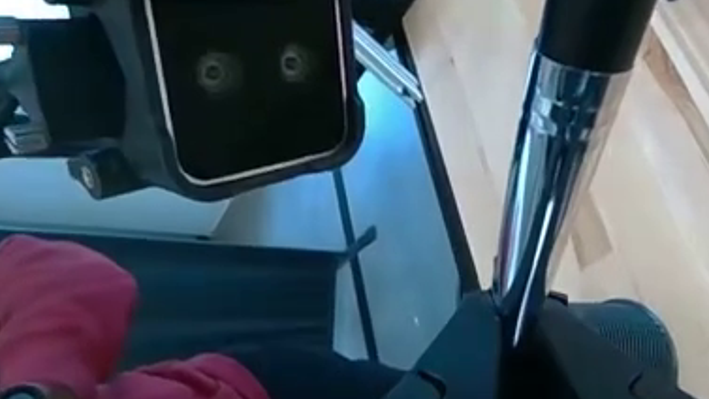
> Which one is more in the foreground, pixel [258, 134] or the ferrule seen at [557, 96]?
ferrule seen at [557, 96]
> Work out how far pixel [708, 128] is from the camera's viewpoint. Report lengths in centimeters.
33.0
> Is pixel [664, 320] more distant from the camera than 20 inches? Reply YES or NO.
NO
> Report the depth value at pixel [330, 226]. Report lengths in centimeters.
278.5
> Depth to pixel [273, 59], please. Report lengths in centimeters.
13.2
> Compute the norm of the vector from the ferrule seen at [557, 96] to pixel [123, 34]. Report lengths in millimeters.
88
